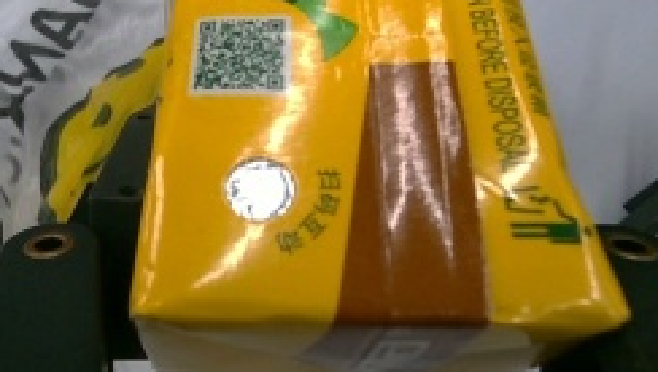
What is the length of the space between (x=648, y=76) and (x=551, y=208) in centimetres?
30.1

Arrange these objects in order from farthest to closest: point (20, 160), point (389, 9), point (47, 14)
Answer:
point (47, 14), point (20, 160), point (389, 9)

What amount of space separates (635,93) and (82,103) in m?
0.273

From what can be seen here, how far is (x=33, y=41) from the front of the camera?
0.226 meters

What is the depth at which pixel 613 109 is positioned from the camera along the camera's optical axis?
314mm

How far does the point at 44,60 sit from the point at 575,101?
254 millimetres

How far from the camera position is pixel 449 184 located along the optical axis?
0.070 m

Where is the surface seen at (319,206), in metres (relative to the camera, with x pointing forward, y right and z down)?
(0.066, -0.001, 0.002)

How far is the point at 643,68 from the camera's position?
33.3cm

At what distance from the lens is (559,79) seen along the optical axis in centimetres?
31.5

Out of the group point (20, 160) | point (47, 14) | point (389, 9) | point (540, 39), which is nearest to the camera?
point (389, 9)

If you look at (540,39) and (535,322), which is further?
(540,39)

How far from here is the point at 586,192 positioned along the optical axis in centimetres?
28.6

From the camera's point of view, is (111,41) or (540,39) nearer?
(111,41)

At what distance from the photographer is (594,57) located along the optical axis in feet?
1.075

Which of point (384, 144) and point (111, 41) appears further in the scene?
point (111, 41)

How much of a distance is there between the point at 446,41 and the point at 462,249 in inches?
1.12

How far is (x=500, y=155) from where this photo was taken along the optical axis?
73 millimetres

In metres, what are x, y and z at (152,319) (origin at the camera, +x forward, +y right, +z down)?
(0.059, -0.018, 0.014)

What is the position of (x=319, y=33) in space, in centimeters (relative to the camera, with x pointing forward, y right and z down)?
(7.6, -0.1, -2.0)

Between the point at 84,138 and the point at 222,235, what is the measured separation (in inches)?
5.73

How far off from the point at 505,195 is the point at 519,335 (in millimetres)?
15

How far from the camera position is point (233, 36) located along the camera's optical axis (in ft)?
0.242
